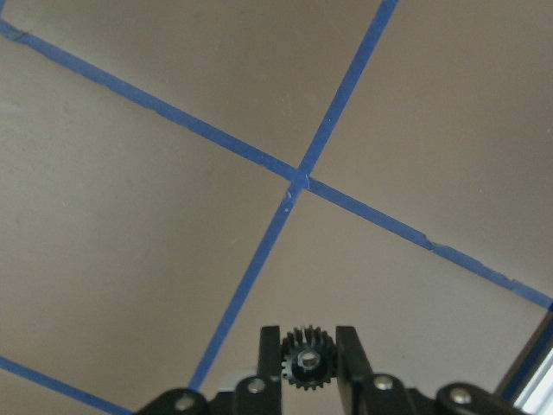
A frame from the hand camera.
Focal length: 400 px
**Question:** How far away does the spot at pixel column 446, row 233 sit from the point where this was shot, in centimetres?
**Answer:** 30.9 centimetres

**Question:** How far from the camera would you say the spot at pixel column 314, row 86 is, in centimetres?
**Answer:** 28.6 centimetres

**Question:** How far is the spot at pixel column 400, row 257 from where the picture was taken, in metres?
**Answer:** 0.312 metres

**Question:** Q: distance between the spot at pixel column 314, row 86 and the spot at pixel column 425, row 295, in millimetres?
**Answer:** 183 millimetres

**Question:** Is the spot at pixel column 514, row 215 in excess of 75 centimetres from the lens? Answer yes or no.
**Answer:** no

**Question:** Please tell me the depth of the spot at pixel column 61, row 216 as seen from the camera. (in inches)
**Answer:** 11.9 inches

